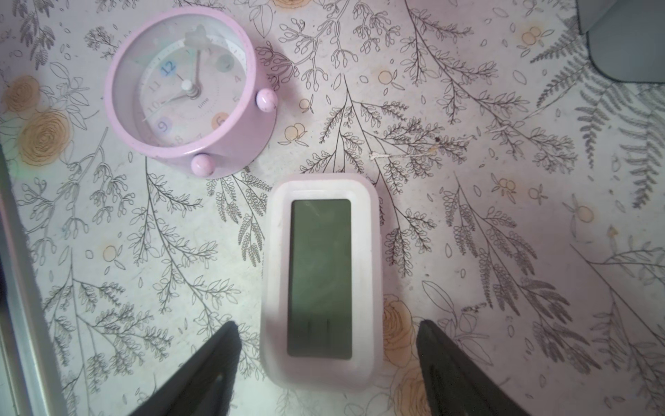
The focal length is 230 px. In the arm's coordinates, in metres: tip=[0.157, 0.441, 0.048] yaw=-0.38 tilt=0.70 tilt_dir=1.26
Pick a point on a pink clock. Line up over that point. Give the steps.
Pink clock: at (187, 90)
Spot straight below the gripper: (330, 333)
Gap right in the image ≈ -0.079 m
Gap up in the image ≈ 0.112 m
Image right, in the arm's axes = (cos(yaw), sin(yaw)) = (cos(-0.38), sin(-0.38)) = (0.929, -0.371)
Image up, in the arm's axes = (-sin(yaw), cos(yaw)) = (0.371, 0.929)
Move = gap right × image right + gap up × image up = -0.079 × (0.929, -0.371) + 0.112 × (0.371, 0.929) = (-0.032, 0.133) m
Goal = tip + move = (0.157, 0.441) + (-0.032, 0.133) = (0.125, 0.574) m
Distance to move = √((-0.032)² + 0.133²) = 0.137 m
Lined up before the move (within 0.02 m)? 0.137 ≥ 0.02, so no
